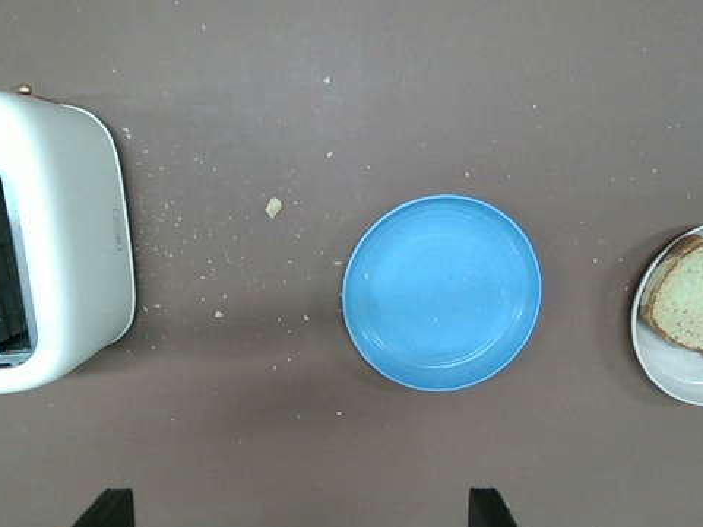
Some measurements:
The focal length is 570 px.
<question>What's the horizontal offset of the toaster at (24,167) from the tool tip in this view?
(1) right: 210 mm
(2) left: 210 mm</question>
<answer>2</answer>
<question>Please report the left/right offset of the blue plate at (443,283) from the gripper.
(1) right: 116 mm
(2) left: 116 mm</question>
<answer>1</answer>
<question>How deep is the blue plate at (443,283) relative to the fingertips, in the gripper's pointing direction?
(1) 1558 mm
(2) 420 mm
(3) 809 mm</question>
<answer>2</answer>
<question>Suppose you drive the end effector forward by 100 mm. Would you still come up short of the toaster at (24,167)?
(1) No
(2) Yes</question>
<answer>2</answer>
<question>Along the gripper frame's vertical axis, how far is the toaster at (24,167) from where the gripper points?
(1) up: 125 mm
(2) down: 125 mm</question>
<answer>1</answer>
